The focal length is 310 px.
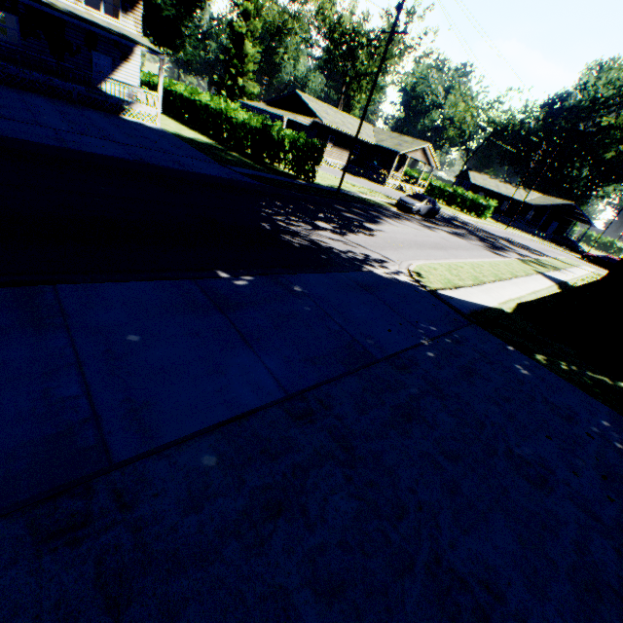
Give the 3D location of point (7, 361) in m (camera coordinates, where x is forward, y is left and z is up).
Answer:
(3.37, 3.29, -0.54)

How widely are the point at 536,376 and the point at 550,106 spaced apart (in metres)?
104

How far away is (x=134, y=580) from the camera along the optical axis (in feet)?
7.50

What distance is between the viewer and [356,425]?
4238 mm

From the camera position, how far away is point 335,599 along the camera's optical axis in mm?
2562

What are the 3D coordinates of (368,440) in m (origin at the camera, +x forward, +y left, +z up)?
(4.09, -0.75, -1.69)

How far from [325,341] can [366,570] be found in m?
3.41

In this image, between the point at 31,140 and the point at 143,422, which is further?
the point at 31,140

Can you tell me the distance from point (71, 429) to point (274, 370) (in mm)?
2405

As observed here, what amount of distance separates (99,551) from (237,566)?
1.05m

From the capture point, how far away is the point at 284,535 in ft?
9.31

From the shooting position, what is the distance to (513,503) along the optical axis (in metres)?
3.95

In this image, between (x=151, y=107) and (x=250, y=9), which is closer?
(x=151, y=107)

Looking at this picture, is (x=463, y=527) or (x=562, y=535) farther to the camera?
(x=562, y=535)

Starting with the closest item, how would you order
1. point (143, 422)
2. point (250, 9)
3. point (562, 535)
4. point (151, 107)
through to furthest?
1. point (143, 422)
2. point (562, 535)
3. point (151, 107)
4. point (250, 9)

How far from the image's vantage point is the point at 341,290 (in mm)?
7789

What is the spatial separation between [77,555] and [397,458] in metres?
3.30

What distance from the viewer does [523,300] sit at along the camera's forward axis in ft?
42.1

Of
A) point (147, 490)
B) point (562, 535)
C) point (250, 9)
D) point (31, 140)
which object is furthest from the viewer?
point (250, 9)

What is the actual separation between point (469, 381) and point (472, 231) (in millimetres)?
27916

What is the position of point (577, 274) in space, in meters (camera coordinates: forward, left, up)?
(26.17, -22.37, 3.15)

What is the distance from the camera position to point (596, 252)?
253ft

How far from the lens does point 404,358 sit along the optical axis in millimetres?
6109
